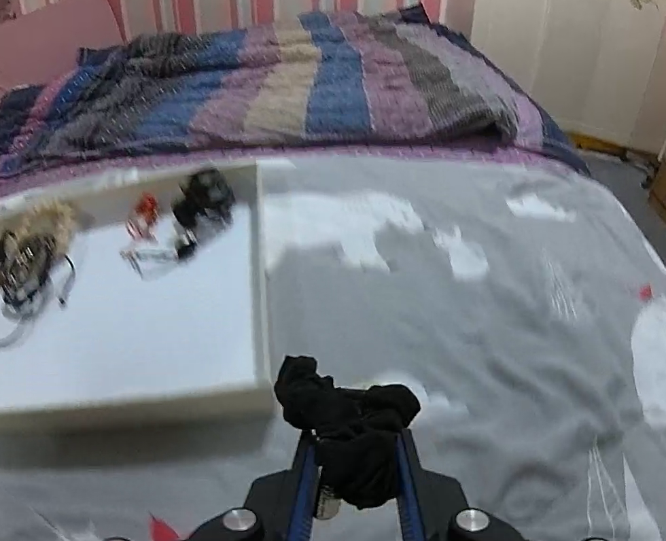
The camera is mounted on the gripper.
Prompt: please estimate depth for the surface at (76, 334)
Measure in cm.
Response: 28 centimeters

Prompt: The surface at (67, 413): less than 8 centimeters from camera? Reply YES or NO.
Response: NO

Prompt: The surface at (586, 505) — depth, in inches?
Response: 7 inches

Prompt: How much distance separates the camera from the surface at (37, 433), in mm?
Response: 218 millimeters

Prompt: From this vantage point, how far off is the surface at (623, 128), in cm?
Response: 215 centimeters

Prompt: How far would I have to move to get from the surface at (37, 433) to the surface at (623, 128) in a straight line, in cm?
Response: 303 centimeters

